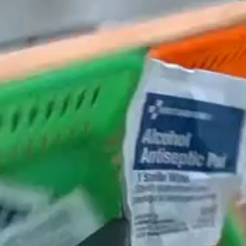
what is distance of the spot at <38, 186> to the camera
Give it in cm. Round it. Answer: Estimated at 20 cm.
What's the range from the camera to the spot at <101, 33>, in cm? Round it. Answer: The depth is 25 cm.
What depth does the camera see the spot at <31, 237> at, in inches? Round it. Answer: Roughly 7 in from the viewpoint.
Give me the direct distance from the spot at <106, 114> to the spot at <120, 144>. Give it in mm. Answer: 16 mm or so.
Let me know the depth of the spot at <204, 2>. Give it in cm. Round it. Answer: Close to 152 cm.
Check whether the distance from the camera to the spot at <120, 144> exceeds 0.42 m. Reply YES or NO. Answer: NO
